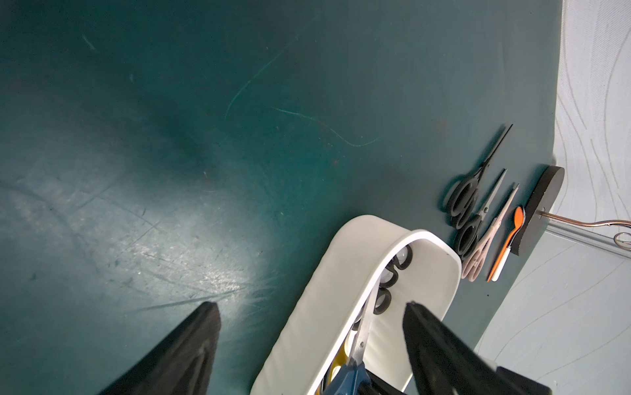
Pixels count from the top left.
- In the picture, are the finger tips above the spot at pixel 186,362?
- Yes.
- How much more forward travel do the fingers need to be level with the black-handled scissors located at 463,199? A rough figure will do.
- 217 millimeters.
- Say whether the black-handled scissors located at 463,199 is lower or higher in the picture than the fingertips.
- Higher.
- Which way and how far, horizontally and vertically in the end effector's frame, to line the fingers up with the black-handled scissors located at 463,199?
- Right: 218 millimeters and down: 65 millimeters.
